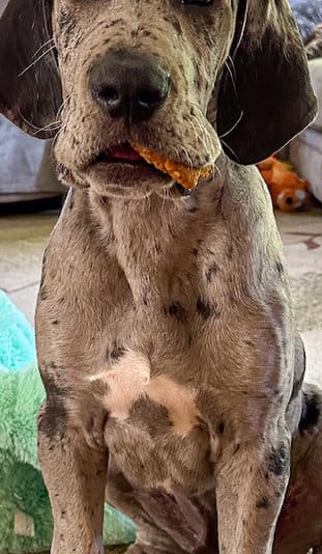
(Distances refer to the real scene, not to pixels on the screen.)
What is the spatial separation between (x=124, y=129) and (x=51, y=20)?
0.35 m

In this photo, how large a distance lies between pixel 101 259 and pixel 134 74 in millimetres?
338

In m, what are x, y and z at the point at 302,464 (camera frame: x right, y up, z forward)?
(0.25, -0.34, 1.64)

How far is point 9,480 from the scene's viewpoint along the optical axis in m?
1.85

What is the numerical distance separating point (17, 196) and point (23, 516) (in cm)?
357

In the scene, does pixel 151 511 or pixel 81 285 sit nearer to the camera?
pixel 81 285

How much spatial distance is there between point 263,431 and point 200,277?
24 centimetres

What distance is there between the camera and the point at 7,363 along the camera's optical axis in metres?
2.24

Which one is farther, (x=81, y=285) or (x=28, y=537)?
(x=28, y=537)

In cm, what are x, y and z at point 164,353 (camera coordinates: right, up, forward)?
(0, -11, 135)

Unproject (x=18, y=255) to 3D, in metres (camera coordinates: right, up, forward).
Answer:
(-0.66, 0.10, 4.31)

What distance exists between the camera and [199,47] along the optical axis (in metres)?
1.30

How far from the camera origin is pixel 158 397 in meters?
1.38

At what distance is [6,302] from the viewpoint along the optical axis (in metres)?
2.27

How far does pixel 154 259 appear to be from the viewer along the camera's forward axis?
4.47 ft

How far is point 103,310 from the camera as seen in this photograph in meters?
1.38

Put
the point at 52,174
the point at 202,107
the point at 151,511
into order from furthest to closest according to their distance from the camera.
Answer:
the point at 52,174
the point at 151,511
the point at 202,107

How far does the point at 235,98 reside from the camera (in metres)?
1.41

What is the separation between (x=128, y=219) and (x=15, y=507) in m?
0.77

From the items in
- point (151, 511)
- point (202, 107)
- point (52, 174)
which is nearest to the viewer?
point (202, 107)

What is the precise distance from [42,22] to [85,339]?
0.48 metres

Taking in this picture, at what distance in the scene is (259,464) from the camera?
4.42 ft

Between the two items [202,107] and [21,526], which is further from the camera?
[21,526]
